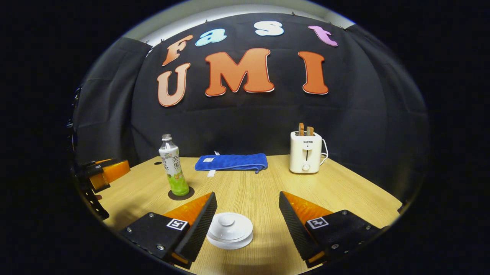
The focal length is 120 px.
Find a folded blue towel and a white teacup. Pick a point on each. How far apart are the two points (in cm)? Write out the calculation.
Folded blue towel: pixel (231, 162), depth ≈ 54.9 cm
White teacup: pixel (230, 230), depth ≈ 13.8 cm
Difference across the image ≈ 6.0 cm
Depth difference = 54.9 − 13.8 = 41.1 cm
Straight-line distance = √(difference across the image² + depth difference²) = √(6.0² + 41.1²) = 41.5 cm
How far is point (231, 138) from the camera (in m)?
0.68
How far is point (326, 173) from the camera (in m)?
0.40
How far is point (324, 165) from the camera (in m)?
0.47
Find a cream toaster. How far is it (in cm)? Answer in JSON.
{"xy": [305, 152], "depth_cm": 41.5}
